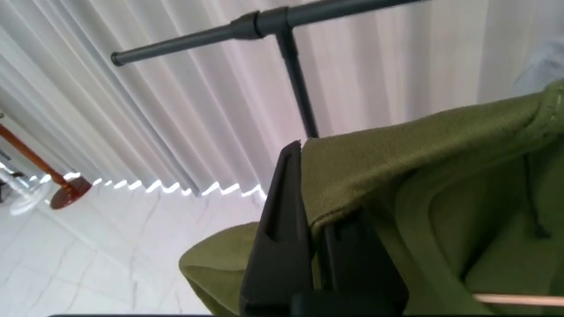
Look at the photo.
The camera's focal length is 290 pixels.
- Pick the farther one: the spot at pixel (190, 237) or the spot at pixel (212, 70).
= spot at pixel (190, 237)
- what depth is the spot at pixel (15, 159) at
I need it in meters.
= 2.41
- Let me know the depth of the spot at pixel (385, 77). I need it in meters.
= 1.03
- Compare the depth of the spot at pixel (146, 79) and the spot at pixel (174, 136); which is closer to the camera?
= spot at pixel (146, 79)
- From this vantage point, how far off is the spot at pixel (228, 211) (meters)?
= 1.69
